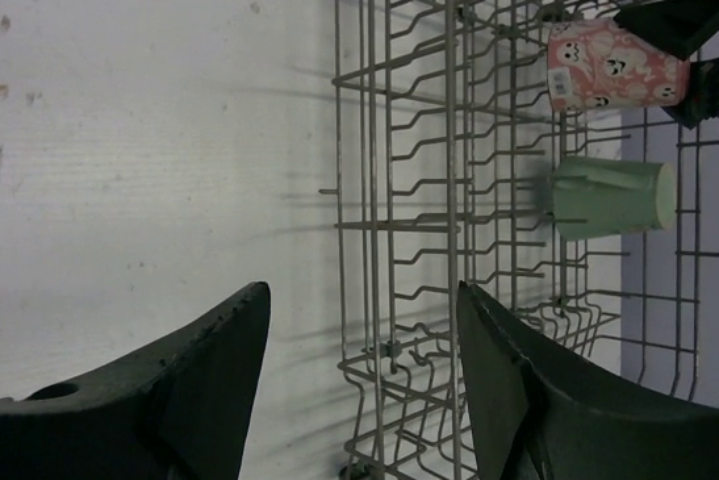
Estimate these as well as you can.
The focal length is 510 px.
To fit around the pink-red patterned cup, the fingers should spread 0.073 metres.
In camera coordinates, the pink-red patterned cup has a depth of 0.460 metres.
